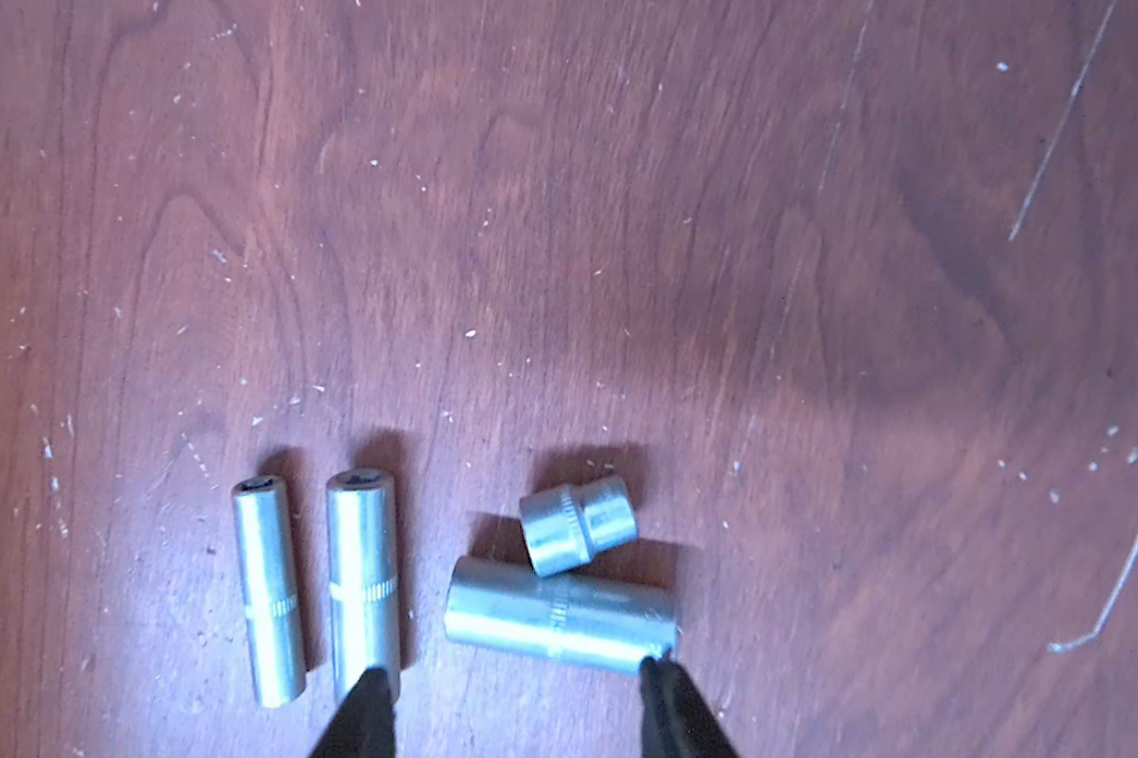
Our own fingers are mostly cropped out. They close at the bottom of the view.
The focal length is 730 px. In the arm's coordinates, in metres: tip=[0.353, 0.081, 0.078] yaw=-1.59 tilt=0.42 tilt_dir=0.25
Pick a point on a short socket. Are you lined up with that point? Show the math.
Short socket: pixel (578, 522)
Where the gripper would land: (570, 553)
Gap right in the picture ~ 0.002 m
Gap up in the picture ~ 0.005 m
Picture right, in the arm's axes = (cos(yaw), sin(yaw)) = (cos(-1.59), sin(-1.59)) = (-0.019, -1.000)
Picture up, in the arm's axes = (-sin(yaw), cos(yaw)) = (1.000, -0.019)
Move = gap right * picture right + gap up * picture up = 0.002 * (-0.019, -1.000) + 0.005 * (1.000, -0.019) = (0.005, -0.002) m
Goal = tip + move = (0.353, 0.081) + (0.005, -0.002) = (0.358, 0.079) m
Length of the move = sqrt(0.005**2 + (-0.002)**2) = 0.005 m
Lined up (within 0.02 m)? 0.005 < 0.02, so yes
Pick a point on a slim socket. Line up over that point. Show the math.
Slim socket: pixel (365, 571)
Where the gripper would land: (570, 553)
Gap right in the picture ~ -0.044 m
Gap up in the picture ~ -0.008 m
Picture right, in the arm's axes = (cos(yaw), sin(yaw)) = (cos(-1.59), sin(-1.59)) = (-0.019, -1.000)
Picture up, in the arm's axes = (-sin(yaw), cos(yaw)) = (1.000, -0.019)
Move = gap right * picture right + gap up * picture up = -0.044 * (-0.019, -1.000) + (-0.008) * (1.000, -0.019) = (-0.007, 0.044) m
Goal = tip + move = (0.353, 0.081) + (-0.007, 0.044) = (0.346, 0.125) m
Length of the move = sqrt((-0.007)**2 + 0.044**2) = 0.045 m
Lined up before moving (within 0.02 m)? 0.045 >= 0.02, so no
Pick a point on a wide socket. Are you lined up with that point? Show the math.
Wide socket: pixel (558, 619)
Where the gripper would land: (570, 553)
Gap right in the picture ~ -0.002 m
Gap up in the picture ~ -0.013 m
Picture right, in the arm's axes = (cos(yaw), sin(yaw)) = (cos(-1.59), sin(-1.59)) = (-0.019, -1.000)
Picture up, in the arm's axes = (-sin(yaw), cos(yaw)) = (1.000, -0.019)
Move = gap right * picture right + gap up * picture up = -0.002 * (-0.019, -1.000) + (-0.013) * (1.000, -0.019) = (-0.013, 0.002) m
Goal = tip + move = (0.353, 0.081) + (-0.013, 0.002) = (0.340, 0.083) m
Length of the move = sqrt((-0.013)**2 + 0.002**2) = 0.013 m
Lined up (within 0.02 m)? 0.013 < 0.02, so yes
